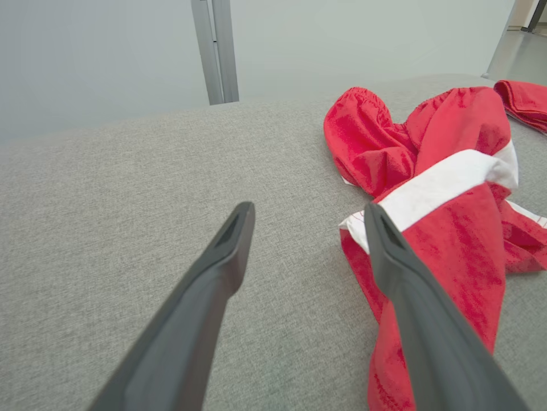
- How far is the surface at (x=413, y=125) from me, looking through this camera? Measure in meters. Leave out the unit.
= 0.255
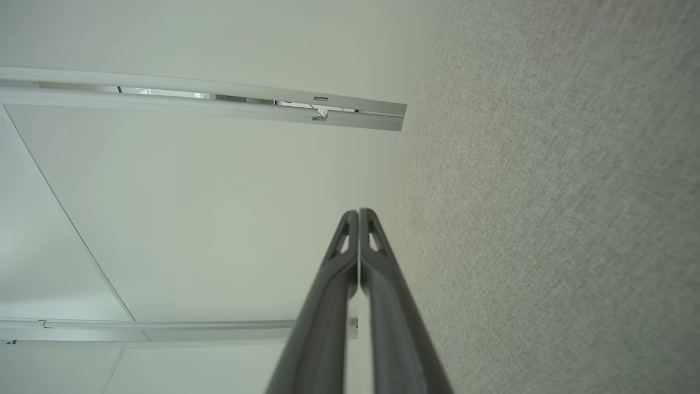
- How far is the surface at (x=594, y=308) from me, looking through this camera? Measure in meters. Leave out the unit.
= 0.127
